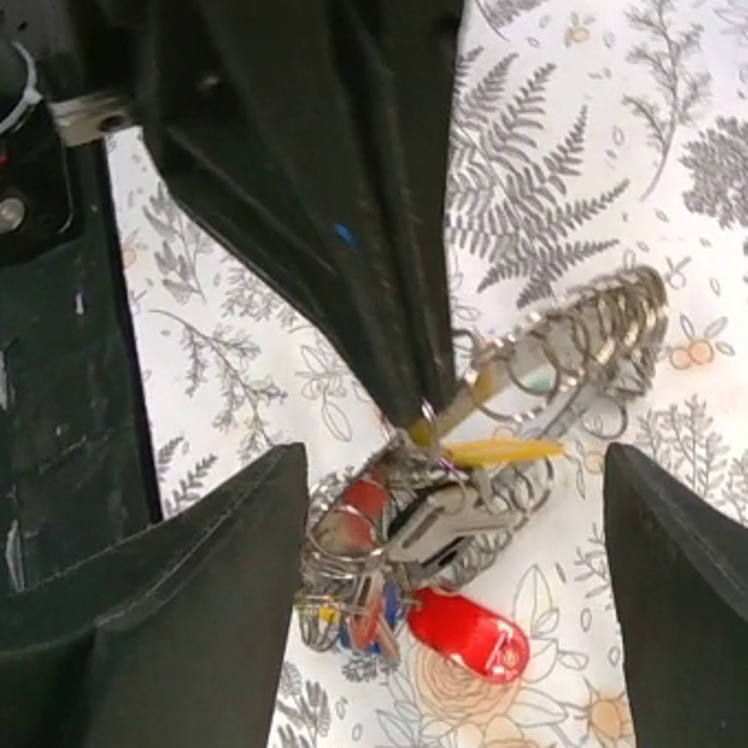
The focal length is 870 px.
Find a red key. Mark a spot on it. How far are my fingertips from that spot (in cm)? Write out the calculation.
Where the fingertips would meet: at (452, 464), depth ≈ 14.9 cm
Red key: at (476, 639), depth ≈ 30.0 cm
Forward = object depth - fingertip depth = 30.0 - 14.9 = 15.1 cm
Right of the fingertips ≈ 0.7 cm
Down from the fingertips ≈ 8.0 cm
Distance = √(forward² + right² + down²) = √(15.1² + 0.7² + 8.0²) = 17.1 cm
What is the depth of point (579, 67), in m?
0.389
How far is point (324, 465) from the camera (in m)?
0.354
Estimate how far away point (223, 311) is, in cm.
39.3
